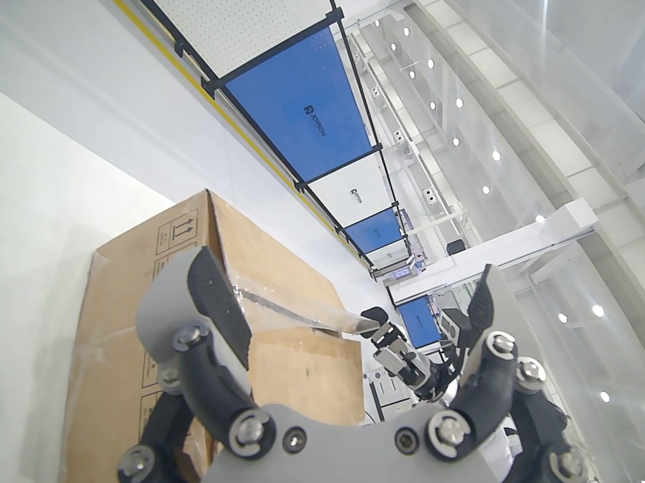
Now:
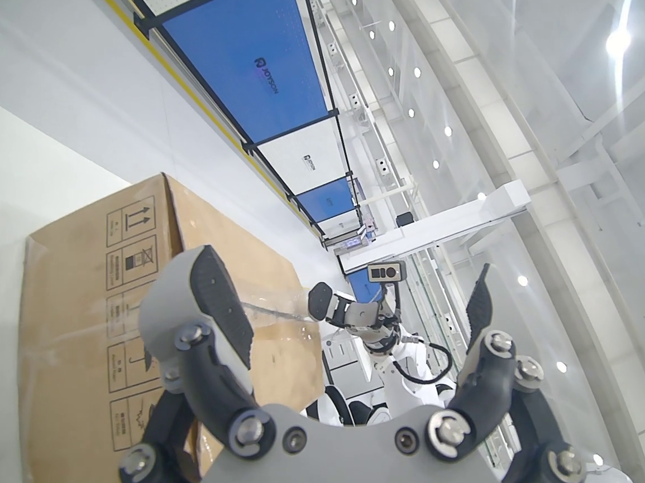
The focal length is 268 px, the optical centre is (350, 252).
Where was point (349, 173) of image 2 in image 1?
[396, 204]
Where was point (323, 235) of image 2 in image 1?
[371, 265]
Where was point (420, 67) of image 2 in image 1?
[462, 97]
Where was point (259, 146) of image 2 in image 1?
[309, 184]
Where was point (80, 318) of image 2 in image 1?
[127, 318]
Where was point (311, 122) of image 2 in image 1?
[357, 158]
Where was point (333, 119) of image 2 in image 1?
[377, 153]
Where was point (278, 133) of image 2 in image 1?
[326, 171]
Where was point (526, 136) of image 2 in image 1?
[584, 152]
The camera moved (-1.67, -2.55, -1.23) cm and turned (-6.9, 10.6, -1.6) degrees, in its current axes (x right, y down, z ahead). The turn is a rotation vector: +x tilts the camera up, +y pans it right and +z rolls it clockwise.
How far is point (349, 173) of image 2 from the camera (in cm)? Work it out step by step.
In image 1: (396, 204)
Lens distortion: small
Without the rotation = (396, 204) rotated by (6.9, -10.6, 1.6) degrees = (348, 171)
Parallax in y = 171 - 173 = -2 px, too small to triangulate
Depth by eye ~ 443.2 cm
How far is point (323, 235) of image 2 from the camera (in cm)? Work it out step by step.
In image 1: (371, 265)
Lens distortion: small
Without the rotation = (371, 265) rotated by (6.9, -10.6, 1.6) degrees = (321, 232)
Parallax in y = 232 - 235 = -3 px, too small to triangulate
Depth by eye ~ 683.4 cm
